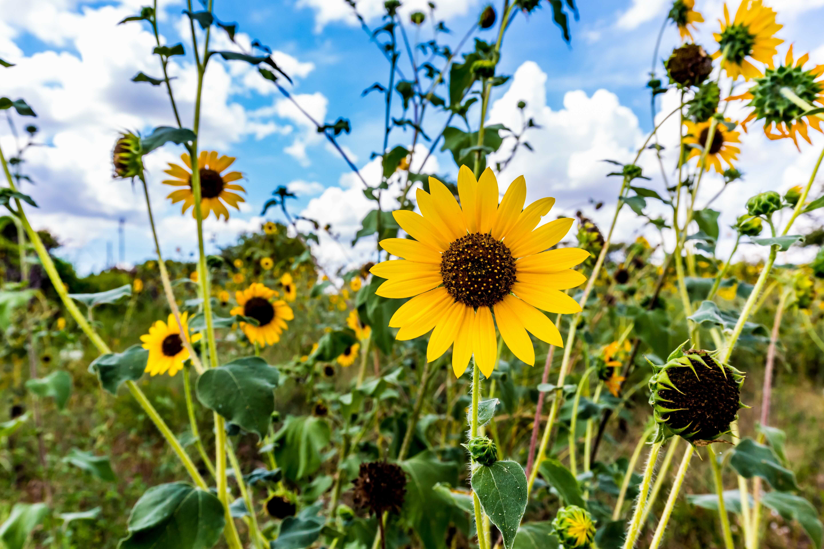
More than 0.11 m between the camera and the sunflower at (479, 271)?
Yes
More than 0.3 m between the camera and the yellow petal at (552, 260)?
No
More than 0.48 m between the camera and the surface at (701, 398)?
No
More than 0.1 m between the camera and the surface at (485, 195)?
Yes
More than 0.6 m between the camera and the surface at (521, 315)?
No
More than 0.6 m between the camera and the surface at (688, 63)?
No
